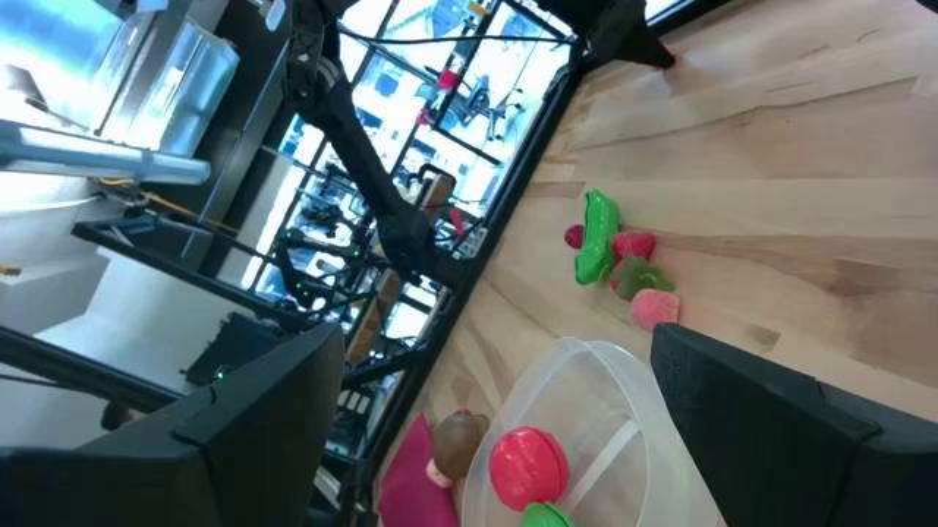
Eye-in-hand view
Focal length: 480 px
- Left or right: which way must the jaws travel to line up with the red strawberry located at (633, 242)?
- right
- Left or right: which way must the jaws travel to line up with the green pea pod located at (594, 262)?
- right
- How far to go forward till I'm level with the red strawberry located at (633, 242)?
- approx. 25.4 cm
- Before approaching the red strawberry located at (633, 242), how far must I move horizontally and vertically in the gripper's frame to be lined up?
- right by 11.7 cm and down by 6.1 cm
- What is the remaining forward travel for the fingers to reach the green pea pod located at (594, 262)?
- approx. 27.9 cm
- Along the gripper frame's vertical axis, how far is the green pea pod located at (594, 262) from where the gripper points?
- down by 8.7 cm
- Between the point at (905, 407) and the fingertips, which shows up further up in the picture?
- the fingertips
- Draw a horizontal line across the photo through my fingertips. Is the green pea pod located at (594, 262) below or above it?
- above
